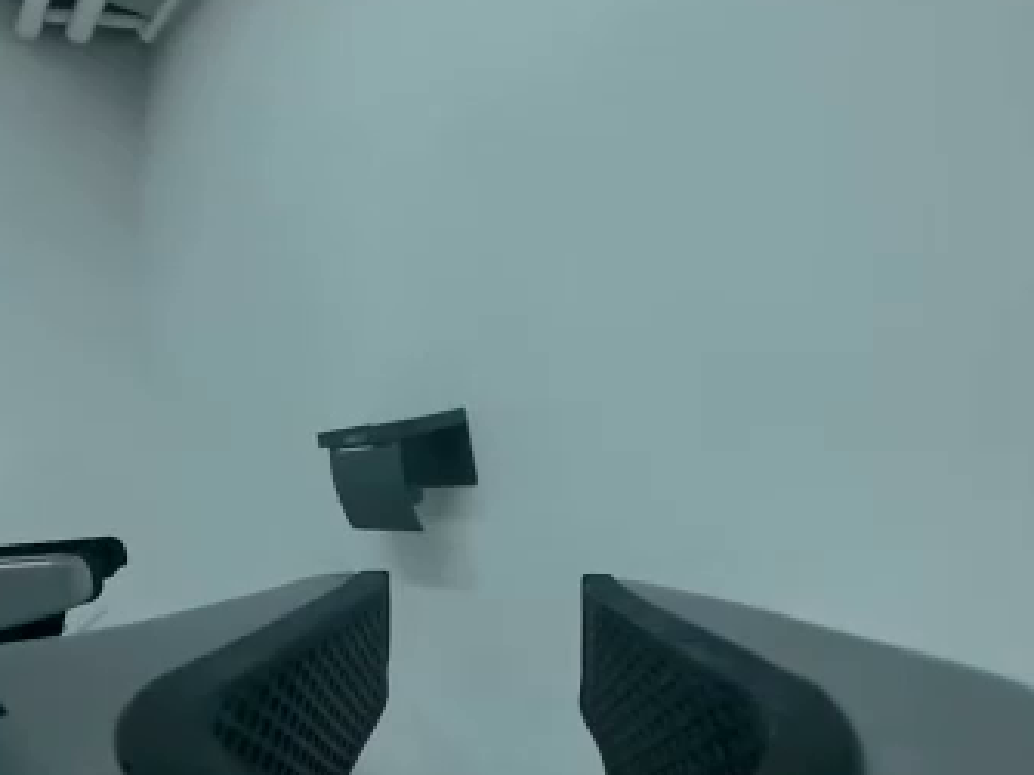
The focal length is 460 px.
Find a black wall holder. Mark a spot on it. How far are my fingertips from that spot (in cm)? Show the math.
Where the fingertips would meet: pixel (450, 567), depth: about 10.7 cm
Black wall holder: pixel (399, 461), depth: about 50.8 cm
Forward = object depth - fingertip depth = 50.8 - 10.7 = 40.1 cm
Right of the fingertips: about -8.2 cm
Down from the fingertips: about 7.3 cm
Straight-line distance = sqrt(forward^2 + right^2 + down^2) = sqrt(40.1^2 + (-8.2)^2 + 7.3^2) = 41.6 cm
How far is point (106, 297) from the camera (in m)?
1.199
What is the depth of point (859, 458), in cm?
34.2
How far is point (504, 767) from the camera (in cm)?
54.5
